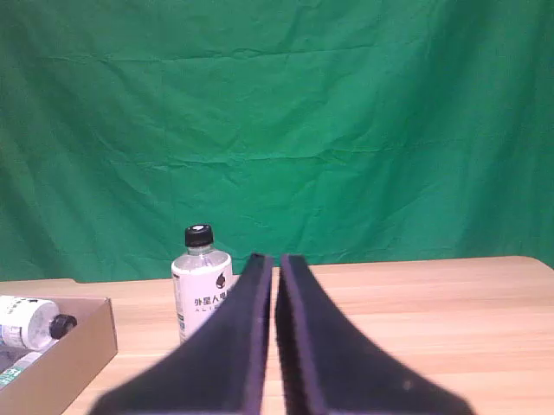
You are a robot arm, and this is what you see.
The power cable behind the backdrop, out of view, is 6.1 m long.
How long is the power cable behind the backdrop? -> The power cable is 6.1 m long.
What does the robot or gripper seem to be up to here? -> It seems to be picking up or moving bottles, perhaps into or out of the box, though a single photo can't confirm it.
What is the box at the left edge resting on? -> The box is resting on the light wooden table.
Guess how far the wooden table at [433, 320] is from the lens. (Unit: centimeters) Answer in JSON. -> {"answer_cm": 61.2}
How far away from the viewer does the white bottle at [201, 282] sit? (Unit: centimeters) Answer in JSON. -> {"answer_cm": 44.7}
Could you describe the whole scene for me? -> A white bottle with a black cap and dark printed characters stands on a light wooden table, in front of a green cloth backdrop. At the left is an open brown box holding another white bottle on its side and some other items. Dark, blurry gripper fingers reach in from the bottom of the view.
